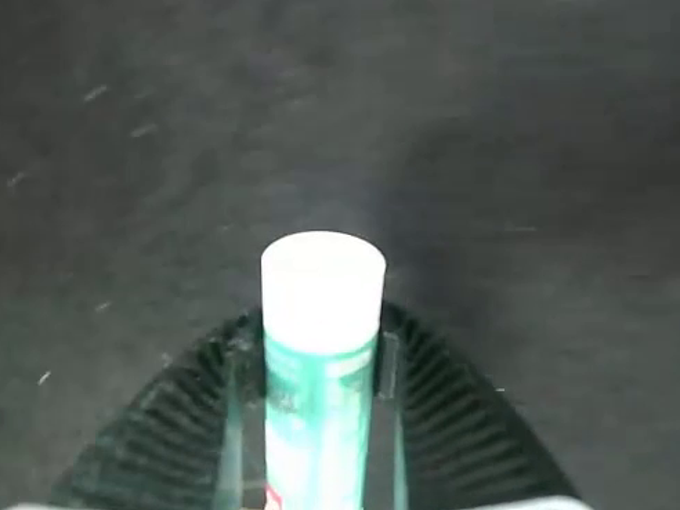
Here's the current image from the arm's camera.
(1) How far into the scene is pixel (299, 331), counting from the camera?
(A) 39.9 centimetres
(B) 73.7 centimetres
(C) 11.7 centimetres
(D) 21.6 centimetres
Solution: C
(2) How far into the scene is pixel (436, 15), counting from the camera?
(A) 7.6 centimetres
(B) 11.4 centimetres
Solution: B
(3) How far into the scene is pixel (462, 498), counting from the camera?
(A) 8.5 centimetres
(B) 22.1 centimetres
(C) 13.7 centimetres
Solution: A
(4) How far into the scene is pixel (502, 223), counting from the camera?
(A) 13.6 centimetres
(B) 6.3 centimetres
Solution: A
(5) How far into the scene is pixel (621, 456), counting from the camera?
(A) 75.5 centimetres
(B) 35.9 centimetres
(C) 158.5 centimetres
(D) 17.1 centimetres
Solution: D
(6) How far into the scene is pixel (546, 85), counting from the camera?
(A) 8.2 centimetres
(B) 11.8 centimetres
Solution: B
